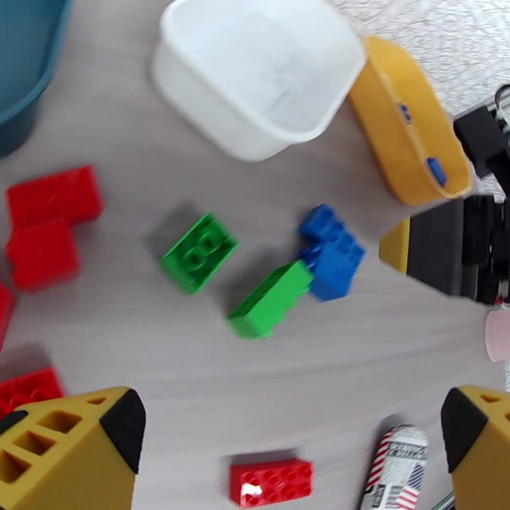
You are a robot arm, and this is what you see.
Give the depth of the green brick at (x=202, y=250) relative to the camera.
(A) 9.3 inches
(B) 5.0 inches
(A) 9.3 inches
What distance lies between the blue plate at (x=8, y=80) and the tips of the gripper?
(A) 11.4 inches
(B) 17.7 inches
(C) 42.7 inches
(D) 27.5 inches
(A) 11.4 inches
Is the tool tip left of the green brick at (x=202, y=250)?
(A) No
(B) Yes
(A) No
Is the gripper's aim off the green lego at (x=257, y=315) by no more than 2 inches?
(A) Yes
(B) No
(B) No
Tell me how much farther the gripper must advance to line up with the green lego at (x=257, y=315).
(A) 2.9 inches
(B) 9.0 inches
(C) 5.1 inches
(C) 5.1 inches
How far should I advance the hand so its fingertips are level with the blue brick at (x=332, y=262)?
(A) 7.5 inches
(B) 33.3 inches
(C) 15.9 inches
(D) 3.6 inches
(A) 7.5 inches
Identify whether the blue brick at (x=332, y=262) is left or right of the gripper in the image.
(A) left
(B) right
(B) right
quick check: the yellow bin at (x=425, y=167) left or right of the tool tip
(A) left
(B) right
(B) right
